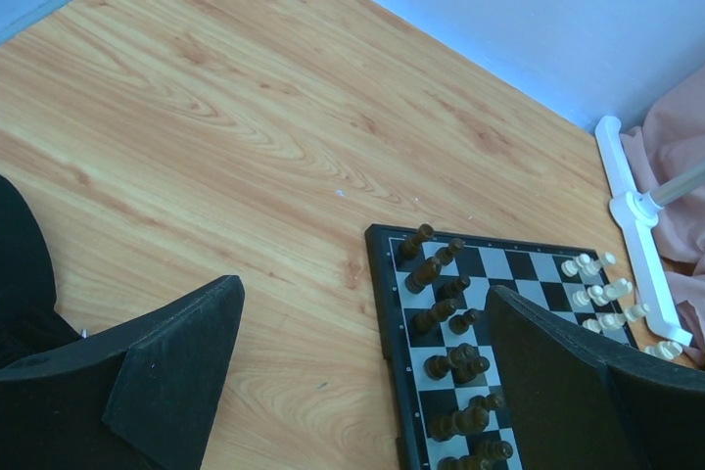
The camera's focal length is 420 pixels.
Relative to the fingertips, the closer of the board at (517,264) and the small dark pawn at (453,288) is the small dark pawn.
